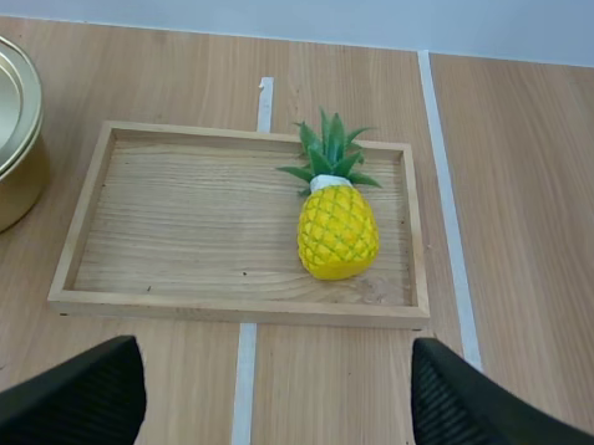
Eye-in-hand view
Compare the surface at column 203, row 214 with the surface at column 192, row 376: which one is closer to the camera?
surface at column 192, row 376
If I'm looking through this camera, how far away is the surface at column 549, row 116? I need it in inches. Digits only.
18.8
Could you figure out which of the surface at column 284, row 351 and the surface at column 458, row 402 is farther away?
surface at column 284, row 351
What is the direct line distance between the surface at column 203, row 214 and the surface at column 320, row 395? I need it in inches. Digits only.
6.5
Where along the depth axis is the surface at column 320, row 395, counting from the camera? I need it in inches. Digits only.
12.9
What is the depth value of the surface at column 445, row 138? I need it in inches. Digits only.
17.8
